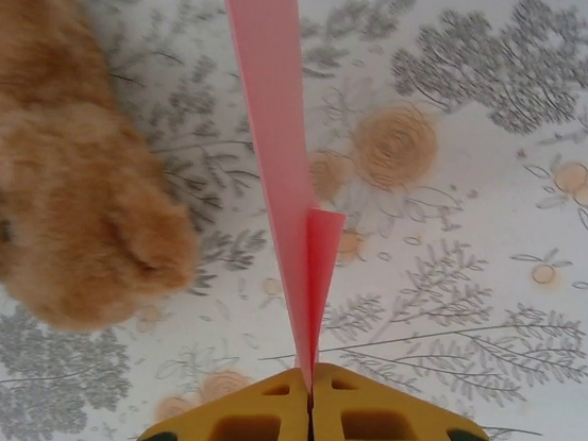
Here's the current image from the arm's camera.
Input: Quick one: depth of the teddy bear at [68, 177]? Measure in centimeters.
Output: 19.0 centimeters
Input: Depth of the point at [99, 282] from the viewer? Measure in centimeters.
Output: 19.3 centimeters
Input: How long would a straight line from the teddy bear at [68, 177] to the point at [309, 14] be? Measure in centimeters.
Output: 14.7 centimeters
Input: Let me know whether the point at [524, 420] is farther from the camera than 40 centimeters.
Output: No
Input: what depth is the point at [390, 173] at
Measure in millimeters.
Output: 206 millimeters
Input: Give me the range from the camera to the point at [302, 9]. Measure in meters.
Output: 0.227 meters
